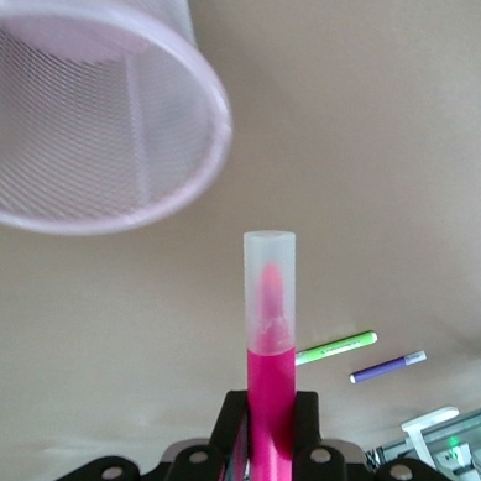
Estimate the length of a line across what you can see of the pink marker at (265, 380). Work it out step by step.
True span: about 1.4 cm
Opposite edges: (249, 380), (294, 380)
Span in pixels = 294 - 249 = 45 px
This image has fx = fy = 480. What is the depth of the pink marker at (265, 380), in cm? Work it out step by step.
Depth = focal length * true span / span in pixels = 480 * 1.4 / 45 = 14.9 cm
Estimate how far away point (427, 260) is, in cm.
51.0
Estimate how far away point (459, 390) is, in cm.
124.5
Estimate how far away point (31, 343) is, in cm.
42.7
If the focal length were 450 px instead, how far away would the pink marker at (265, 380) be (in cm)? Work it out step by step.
Depth = focal length * true span / span in pixels = 450 * 1.4 / 45 = 14.0 cm
